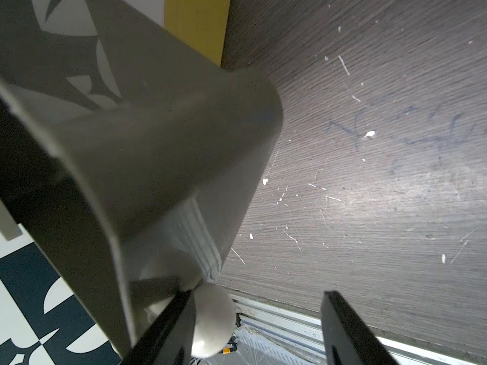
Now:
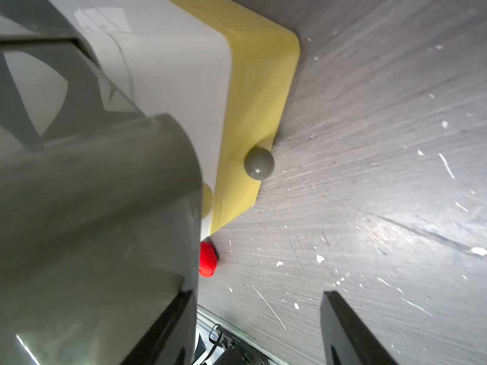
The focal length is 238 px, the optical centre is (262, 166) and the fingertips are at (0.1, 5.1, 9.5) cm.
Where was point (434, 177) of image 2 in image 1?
[337, 77]
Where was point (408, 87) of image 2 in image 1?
[313, 0]
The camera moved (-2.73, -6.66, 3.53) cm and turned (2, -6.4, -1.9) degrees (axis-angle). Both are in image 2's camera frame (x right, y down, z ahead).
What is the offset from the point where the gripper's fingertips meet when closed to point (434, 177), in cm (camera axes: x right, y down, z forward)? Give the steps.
Same point in image 1: (337, 77)
Lens distortion: small, but non-square pixels can throw off triangulation
Estimated depth ≈ 15.7 cm
Right of the camera = (x - centre x) · depth / focal length = (434 - 262) · 15.7 / 238 = 11.3 cm
Down from the camera = (y - centre y) · depth / focal length = (177 - 166) · 15.7 / 238 = 0.7 cm
From the fingertips = (right, down, depth) - fingertips = (11.3, 0.7, 15.7) - (0.1, 5.1, 9.5) = (11.2, -4.4, 6.2) cm
If I closed now, would that point be between the fingertips? no
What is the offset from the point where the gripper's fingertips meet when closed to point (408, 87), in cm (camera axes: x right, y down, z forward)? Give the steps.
Same point in image 1: (313, 0)
Lens distortion: small, but non-square pixels can throw off triangulation
Estimated depth ≈ 15.0 cm
Right of the camera ≈ 9.2 cm
Down from the camera ≈ -4.7 cm
From the fingertips = (right, down, depth) - fingertips = (9.2, -4.7, 15.0) - (0.1, 5.1, 9.5) = (9.1, -9.8, 5.5) cm
If I closed now, would that point be between the fingertips? no
